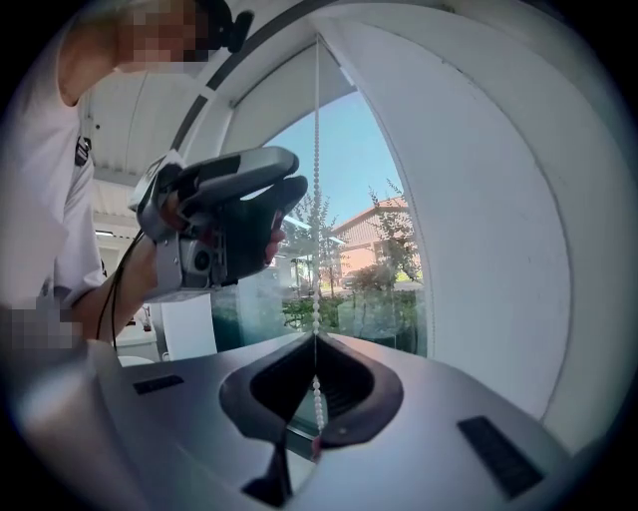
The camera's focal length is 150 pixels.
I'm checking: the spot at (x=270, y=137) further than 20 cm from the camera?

Yes.

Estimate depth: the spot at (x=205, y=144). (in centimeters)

60.6 cm.

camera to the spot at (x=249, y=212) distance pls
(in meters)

0.128 m.

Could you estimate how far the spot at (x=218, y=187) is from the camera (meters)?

0.086 m.

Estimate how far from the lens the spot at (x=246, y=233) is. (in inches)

5.2 in.

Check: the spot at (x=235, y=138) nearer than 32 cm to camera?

No.

